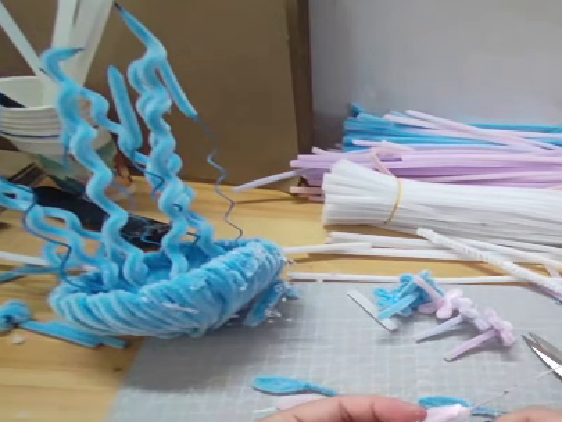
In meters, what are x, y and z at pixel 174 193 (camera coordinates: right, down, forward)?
(-0.055, -0.010, 0.302)

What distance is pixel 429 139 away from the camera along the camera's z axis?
1.513 ft

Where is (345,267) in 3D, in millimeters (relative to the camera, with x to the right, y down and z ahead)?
(47, 56, 376)

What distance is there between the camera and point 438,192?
0.39 m

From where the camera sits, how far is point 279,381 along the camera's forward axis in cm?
27.4

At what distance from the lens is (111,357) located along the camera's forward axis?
32.2 cm

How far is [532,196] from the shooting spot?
0.36 m

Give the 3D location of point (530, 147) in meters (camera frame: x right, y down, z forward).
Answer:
(0.238, -0.094, 0.431)

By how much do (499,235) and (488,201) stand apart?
0.04 meters

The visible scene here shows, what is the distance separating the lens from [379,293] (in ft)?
1.07

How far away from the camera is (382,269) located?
367mm

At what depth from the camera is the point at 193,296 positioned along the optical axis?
0.26m

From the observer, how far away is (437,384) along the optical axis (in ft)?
0.83
